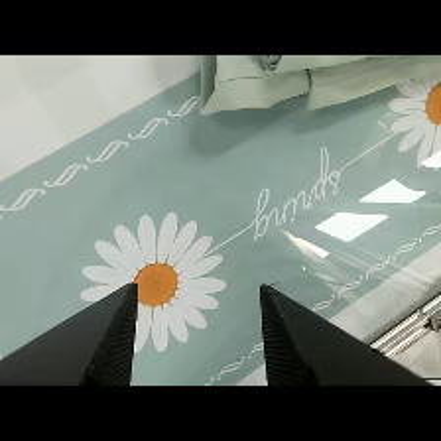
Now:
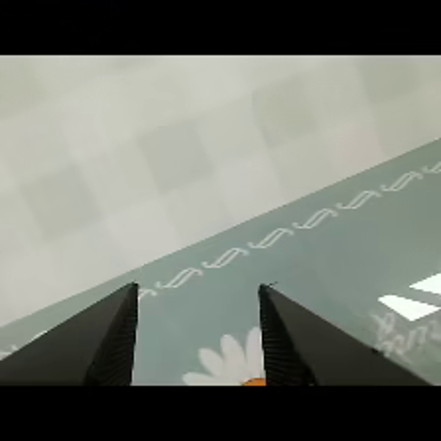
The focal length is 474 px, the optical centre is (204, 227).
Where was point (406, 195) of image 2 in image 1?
[267, 77]
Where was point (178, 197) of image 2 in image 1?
[53, 95]
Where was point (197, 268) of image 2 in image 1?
[84, 162]
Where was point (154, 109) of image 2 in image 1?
out of view
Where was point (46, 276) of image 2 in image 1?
out of view
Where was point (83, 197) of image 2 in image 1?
out of view
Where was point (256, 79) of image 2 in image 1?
out of view
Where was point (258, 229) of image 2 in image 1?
[136, 120]
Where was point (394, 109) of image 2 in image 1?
out of view
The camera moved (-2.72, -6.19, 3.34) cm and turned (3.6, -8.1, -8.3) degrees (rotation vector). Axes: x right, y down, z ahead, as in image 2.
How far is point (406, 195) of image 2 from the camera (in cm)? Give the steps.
Match in image 1: (267, 77)
Lens distortion: small
With the camera's turn undone = (267, 77) rotated by (-3.6, 8.1, 8.3) degrees = (355, 120)
Shift in y = 120 - 195 = -75 px
Pixels from centre = 120 - 227 = -107 px
Depth = (focal length · move down - pixels from centre · move ahead) / shift = (474 · (-6.19) - (-107) · 3.34) / (-75) = (-2934.06 - (-357.38)) / (-75) = -2576.68 / (-75) = 34.4 cm
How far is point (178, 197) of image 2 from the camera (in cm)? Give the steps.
Match in image 1: (53, 95)
Lens distortion: small
With the camera's turn undone = (53, 95) rotated by (-3.6, 8.1, 8.3) degrees = (143, 115)
Shift in y = 115 - 197 = -82 px
Pixels from centre = 115 - 227 = -112 px
Depth = (focal length · move down - pixels from centre · move ahead) / shift = (474 · (-6.19) - (-112) · 3.34) / (-82) = (-2934.06 - (-374.08)) / (-82) = -2559.98 / (-82) = 31.2 cm
